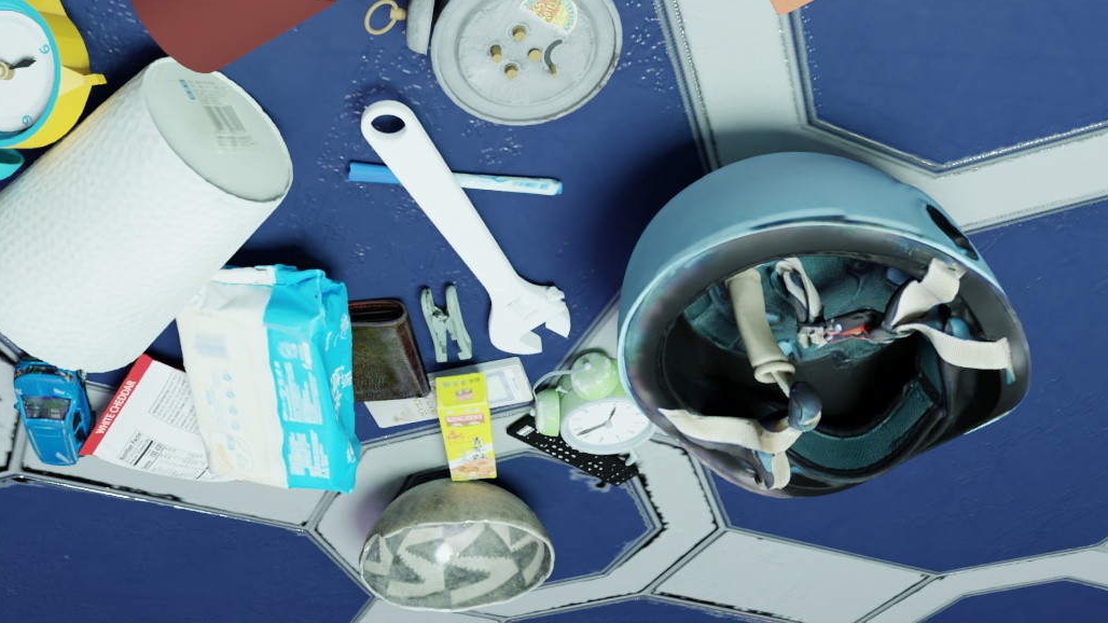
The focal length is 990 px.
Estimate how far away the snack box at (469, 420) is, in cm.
82.3
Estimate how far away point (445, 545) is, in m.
0.873
